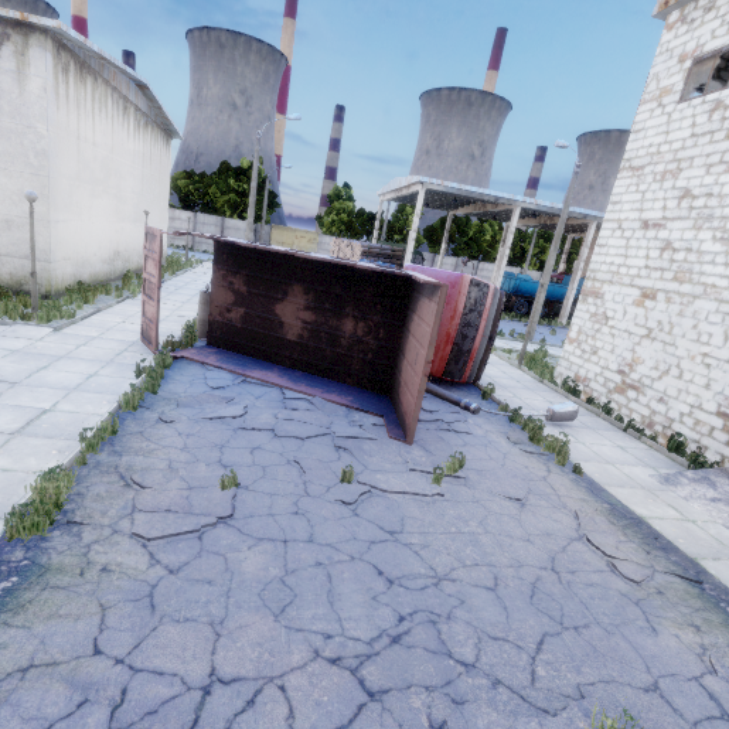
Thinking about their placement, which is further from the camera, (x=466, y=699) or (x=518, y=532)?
(x=518, y=532)

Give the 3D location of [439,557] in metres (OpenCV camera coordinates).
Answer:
(0.94, 2.43, 5.71)

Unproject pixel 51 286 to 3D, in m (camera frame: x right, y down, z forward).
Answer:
(-10.62, -2.63, 14.88)

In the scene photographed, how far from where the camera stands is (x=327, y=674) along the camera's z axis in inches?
151

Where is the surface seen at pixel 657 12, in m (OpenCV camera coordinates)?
(8.19, -9.88, 13.49)

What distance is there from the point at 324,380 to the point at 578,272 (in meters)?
29.5

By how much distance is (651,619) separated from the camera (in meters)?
5.36

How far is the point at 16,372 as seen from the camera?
8.64 metres

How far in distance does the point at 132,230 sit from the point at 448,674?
2440 cm

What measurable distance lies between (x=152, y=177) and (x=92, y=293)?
469 inches

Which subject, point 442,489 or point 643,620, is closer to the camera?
point 643,620

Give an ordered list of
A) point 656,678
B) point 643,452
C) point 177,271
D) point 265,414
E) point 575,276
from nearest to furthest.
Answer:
1. point 656,678
2. point 265,414
3. point 643,452
4. point 177,271
5. point 575,276

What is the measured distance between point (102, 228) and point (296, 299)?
12.5 metres

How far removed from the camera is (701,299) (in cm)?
1124

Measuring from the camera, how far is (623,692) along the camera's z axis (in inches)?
169

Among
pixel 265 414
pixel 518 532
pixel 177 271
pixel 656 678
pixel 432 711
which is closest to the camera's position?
pixel 432 711

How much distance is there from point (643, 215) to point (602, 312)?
9.30 feet

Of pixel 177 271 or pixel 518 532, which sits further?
pixel 177 271

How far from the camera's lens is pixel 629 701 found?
4.21 metres

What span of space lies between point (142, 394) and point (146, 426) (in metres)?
1.05

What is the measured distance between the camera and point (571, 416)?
1168 cm

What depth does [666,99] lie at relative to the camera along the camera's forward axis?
43.1 ft

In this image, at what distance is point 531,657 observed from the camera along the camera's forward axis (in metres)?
4.47
